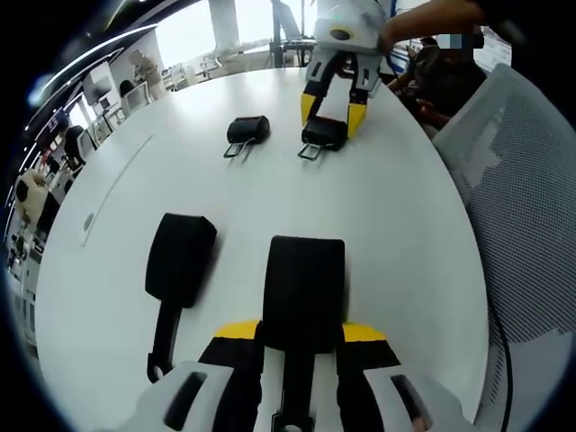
Question: in the picture how much farther away the point at x=318, y=87 is than the point at x=256, y=287
No need to be exact. Spell it out.
Answer: Two inches.

Question: Where along the depth axis is the point at x=167, y=199, counting from the camera? No need to be exact. Spell it out.
Answer: Eight inches.

Question: Estimate depth: the point at x=310, y=180. No need to be exact. Spell it out.
Answer: Eight inches.

